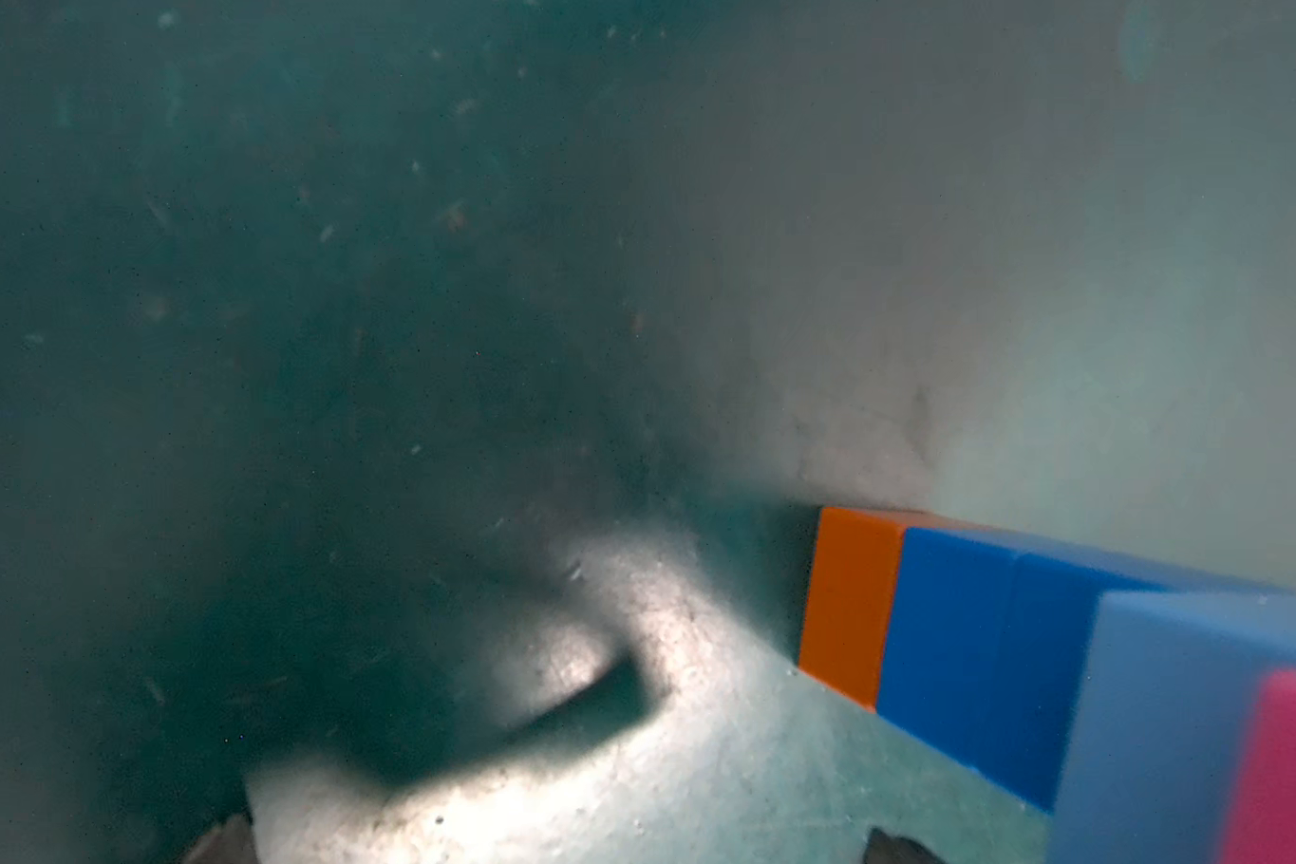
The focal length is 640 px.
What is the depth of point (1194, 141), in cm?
14.2
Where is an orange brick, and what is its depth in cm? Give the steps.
Location: (862, 537)
Endpoints: (812, 677), (900, 511)
Size in pixels = sqrt((900 - 812)**2 + (677 - 511)**2) = 188 px
Physical size ~ 3.3 cm
Distance = focal length * physical size / size in pixels = 640 * 3.3 / 188 = 11.2 cm
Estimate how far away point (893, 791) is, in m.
0.14
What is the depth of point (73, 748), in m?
0.09
